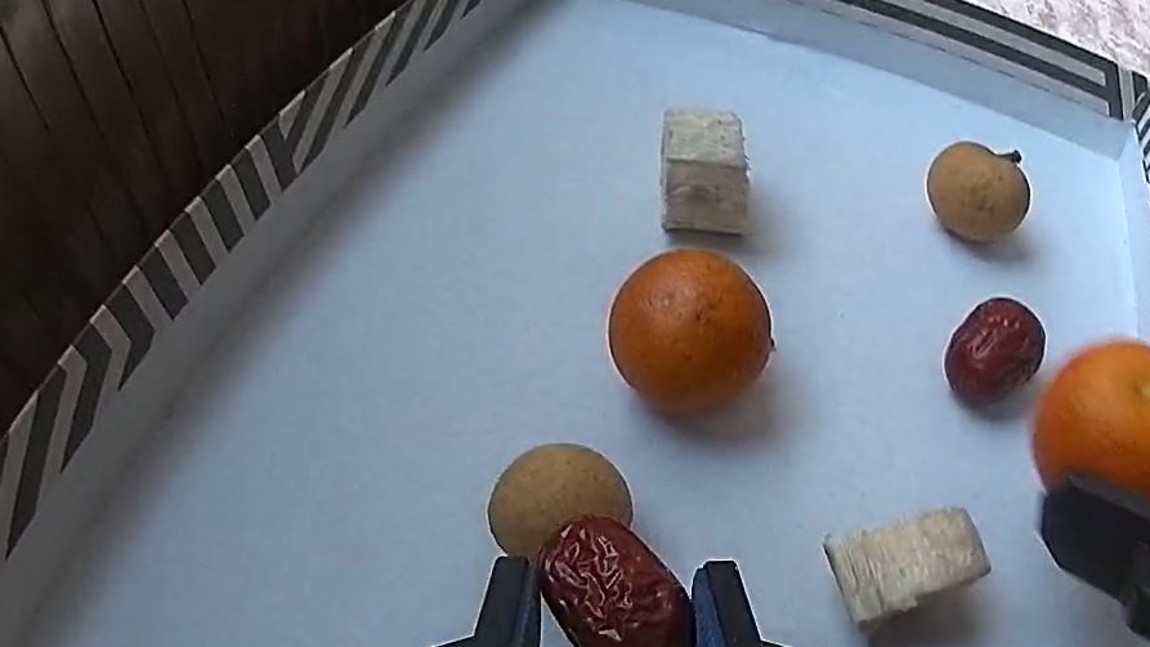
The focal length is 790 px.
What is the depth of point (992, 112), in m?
0.237
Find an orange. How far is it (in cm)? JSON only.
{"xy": [1121, 422], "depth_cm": 10.6}
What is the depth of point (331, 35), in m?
0.386
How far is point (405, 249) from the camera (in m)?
0.191
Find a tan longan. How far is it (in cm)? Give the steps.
Position in the image: (558, 495)
Opposite edges: (488, 520), (618, 471)
Apparent span = sqrt((618 - 488)**2 + (520 - 471)**2) = 139 px
True span ~ 2.4 cm
Distance from the camera = focal length * true span / apparent span = 790 * 2.4 / 139 = 13.6 cm
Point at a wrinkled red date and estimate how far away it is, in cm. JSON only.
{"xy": [616, 598], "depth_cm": 11.4}
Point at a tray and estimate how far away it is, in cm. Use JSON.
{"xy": [313, 280], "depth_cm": 18.5}
